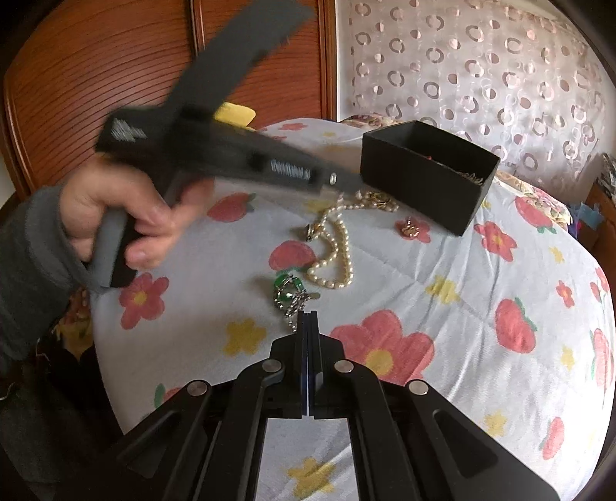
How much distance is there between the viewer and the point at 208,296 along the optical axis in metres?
0.16

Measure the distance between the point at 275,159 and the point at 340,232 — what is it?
11.3cm

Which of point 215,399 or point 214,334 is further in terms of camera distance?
point 214,334

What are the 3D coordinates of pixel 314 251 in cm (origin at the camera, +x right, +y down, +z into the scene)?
(0.6, -0.6, 18.2)

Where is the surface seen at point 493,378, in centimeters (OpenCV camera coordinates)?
(12.0, 7.6, 10.2)

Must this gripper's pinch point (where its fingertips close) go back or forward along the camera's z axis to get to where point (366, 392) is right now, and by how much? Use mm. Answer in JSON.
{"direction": "back", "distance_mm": 66}

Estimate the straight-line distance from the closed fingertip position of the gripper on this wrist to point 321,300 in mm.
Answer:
27

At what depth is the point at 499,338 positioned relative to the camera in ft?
0.39

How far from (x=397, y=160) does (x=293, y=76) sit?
1.05 m

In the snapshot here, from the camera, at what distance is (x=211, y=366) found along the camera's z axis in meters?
0.12

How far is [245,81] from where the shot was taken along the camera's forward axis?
733mm

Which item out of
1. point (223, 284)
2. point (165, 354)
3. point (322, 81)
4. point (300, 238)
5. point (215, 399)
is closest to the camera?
point (215, 399)

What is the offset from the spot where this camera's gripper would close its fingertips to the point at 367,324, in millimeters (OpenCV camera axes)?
(36, 3, 11)

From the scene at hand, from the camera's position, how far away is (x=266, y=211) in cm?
22.0

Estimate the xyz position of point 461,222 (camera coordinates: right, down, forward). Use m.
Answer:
(0.137, -0.033, 0.177)

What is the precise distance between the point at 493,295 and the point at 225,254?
0.721 ft

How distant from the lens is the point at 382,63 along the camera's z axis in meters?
1.43

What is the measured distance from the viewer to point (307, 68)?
909mm

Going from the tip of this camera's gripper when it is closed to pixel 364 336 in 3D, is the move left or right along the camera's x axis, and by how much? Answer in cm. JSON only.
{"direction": "right", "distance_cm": 3.3}

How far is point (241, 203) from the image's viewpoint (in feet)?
0.76

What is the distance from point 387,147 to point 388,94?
2.05 metres

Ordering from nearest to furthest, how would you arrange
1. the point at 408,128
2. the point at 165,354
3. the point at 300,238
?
1. the point at 165,354
2. the point at 300,238
3. the point at 408,128

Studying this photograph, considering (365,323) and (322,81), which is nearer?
(365,323)

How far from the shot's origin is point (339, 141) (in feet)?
1.11

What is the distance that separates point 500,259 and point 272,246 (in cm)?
20.9

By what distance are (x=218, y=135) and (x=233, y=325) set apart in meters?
0.11

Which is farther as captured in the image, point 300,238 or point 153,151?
point 300,238
